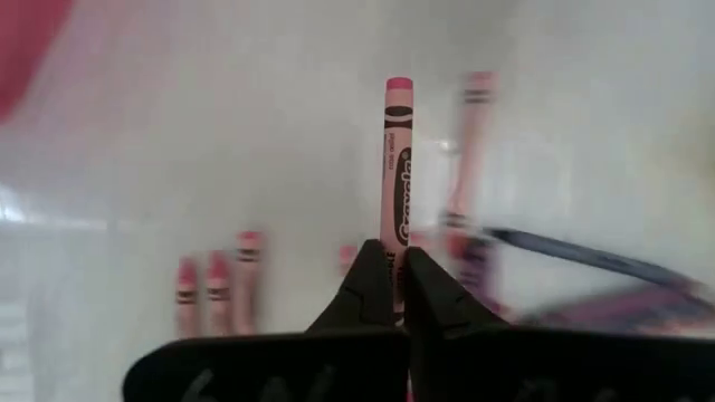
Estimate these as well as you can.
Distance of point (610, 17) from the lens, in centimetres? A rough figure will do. 20 centimetres or so.
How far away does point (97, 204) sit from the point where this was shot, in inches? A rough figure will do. 8 inches.
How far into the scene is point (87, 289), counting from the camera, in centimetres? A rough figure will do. 20 centimetres or so.
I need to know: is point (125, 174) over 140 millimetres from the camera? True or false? True
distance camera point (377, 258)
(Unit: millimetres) I'd say 92 millimetres.
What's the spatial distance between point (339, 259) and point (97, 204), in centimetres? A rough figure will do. Straight line: 14 centimetres.
